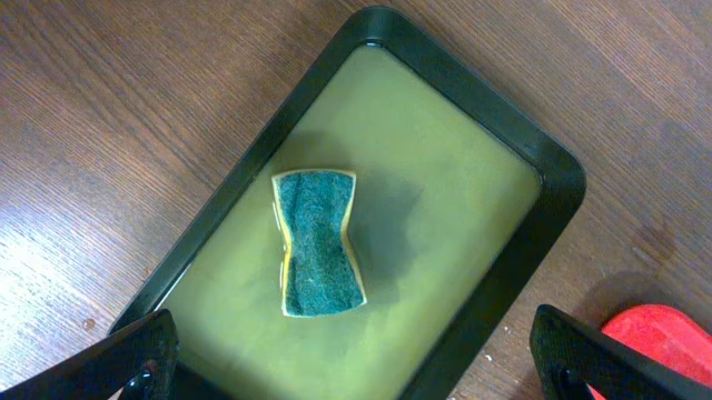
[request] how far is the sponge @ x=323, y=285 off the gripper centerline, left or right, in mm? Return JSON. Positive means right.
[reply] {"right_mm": -20}
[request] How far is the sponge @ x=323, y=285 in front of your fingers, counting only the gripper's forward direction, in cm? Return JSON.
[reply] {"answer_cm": 10.6}
